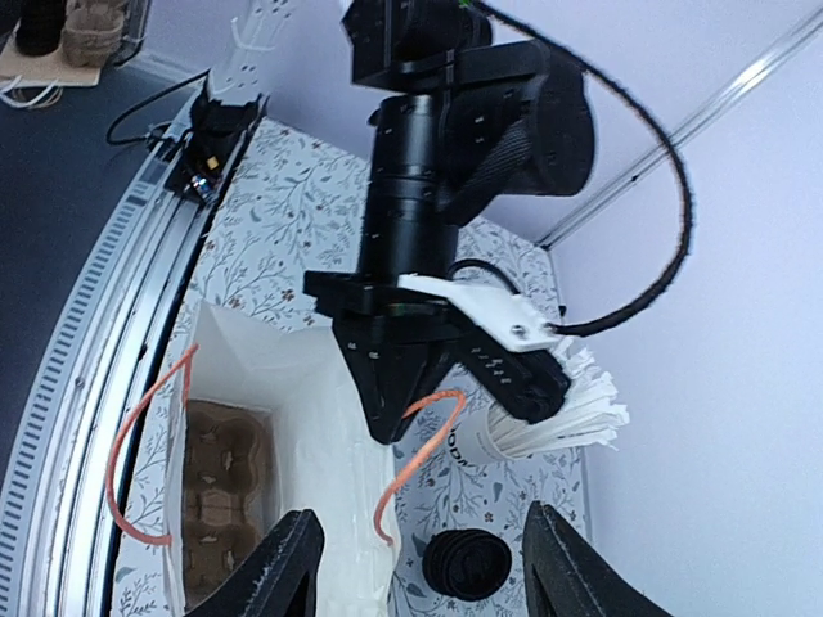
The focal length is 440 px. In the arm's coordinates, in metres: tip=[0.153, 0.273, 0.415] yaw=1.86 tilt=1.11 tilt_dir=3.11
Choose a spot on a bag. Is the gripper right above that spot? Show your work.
Bag: at (270, 440)
Where the gripper would land: (216, 539)
Error right in the picture ≈ 0.044 m
Error up in the picture ≈ 0.111 m
Picture right, in the arm's axes = (cos(yaw), sin(yaw)) = (cos(1.86), sin(1.86)) = (-0.285, 0.958)
Picture up, in the arm's axes = (-sin(yaw), cos(yaw)) = (-0.958, -0.285)
Move = error right × picture right + error up × picture up = 0.044 × (-0.285, 0.958) + 0.111 × (-0.958, -0.285) = (-0.119, 0.011) m
Goal = tip + move = (0.153, 0.273) + (-0.119, 0.011) = (0.034, 0.284) m
Distance to move = √((-0.119)² + 0.011²) = 0.120 m
Lined up (within 0.02 m)? 0.120 ≥ 0.02, so no
